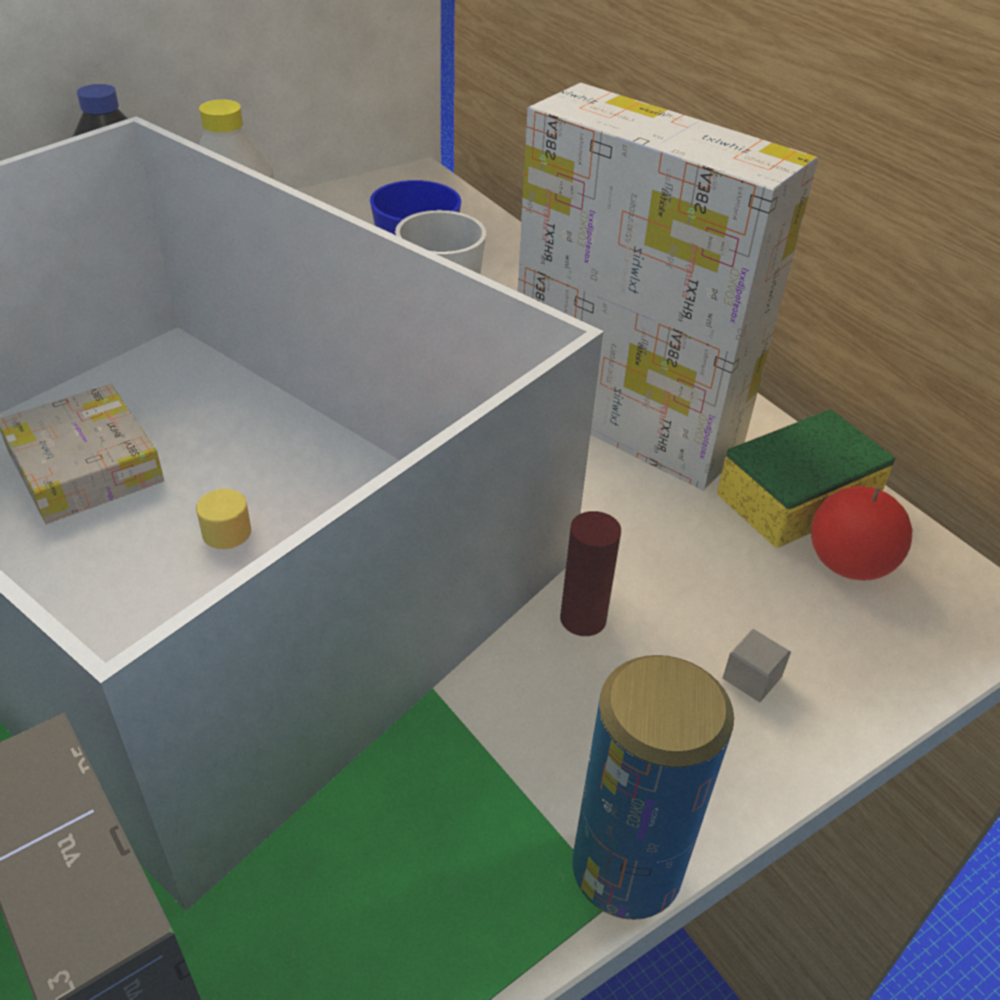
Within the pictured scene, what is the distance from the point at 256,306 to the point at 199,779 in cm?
39.3

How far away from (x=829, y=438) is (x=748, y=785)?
26.0 cm

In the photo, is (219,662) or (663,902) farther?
(663,902)

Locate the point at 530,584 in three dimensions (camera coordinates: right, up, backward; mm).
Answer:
(18, -50, -599)

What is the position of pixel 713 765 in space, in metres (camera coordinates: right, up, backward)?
(0.082, -0.102, -0.386)

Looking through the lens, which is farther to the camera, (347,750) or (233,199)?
(233,199)

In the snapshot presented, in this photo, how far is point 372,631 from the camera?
0.477 metres

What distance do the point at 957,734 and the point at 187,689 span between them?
2.081 feet

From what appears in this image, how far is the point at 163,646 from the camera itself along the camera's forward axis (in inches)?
14.29

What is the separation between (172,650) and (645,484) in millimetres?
400

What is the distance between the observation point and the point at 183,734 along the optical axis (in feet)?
1.302

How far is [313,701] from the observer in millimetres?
464

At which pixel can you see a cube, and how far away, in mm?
[756,665], 549 mm

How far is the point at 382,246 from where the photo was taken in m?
0.592

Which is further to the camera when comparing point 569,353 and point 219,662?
point 569,353

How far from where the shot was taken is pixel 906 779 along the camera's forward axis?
2.806 ft

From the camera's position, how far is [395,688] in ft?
1.715

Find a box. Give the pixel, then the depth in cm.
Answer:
(662,264), 61.4 cm

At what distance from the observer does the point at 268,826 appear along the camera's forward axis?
48.4 centimetres
